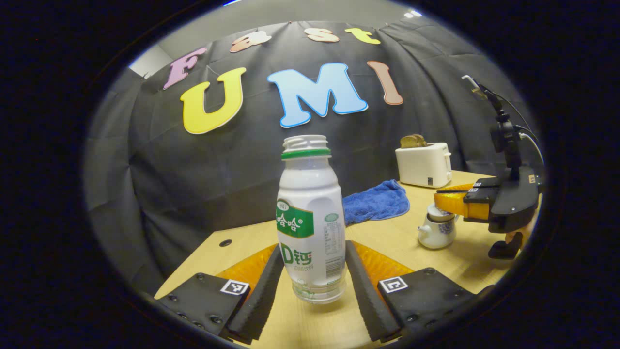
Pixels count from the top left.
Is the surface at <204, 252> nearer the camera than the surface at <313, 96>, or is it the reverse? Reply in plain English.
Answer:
The surface at <204, 252> is in front.
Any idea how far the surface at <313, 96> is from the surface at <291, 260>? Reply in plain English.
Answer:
64.6 cm
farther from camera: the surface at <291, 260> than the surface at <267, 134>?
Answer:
no
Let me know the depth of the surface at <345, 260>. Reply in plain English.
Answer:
About 11.7 cm.
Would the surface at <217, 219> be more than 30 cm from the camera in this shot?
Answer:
yes
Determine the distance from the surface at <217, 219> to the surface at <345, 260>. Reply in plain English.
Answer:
About 65.4 cm apart.
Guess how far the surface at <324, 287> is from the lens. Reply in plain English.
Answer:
10.4 cm.
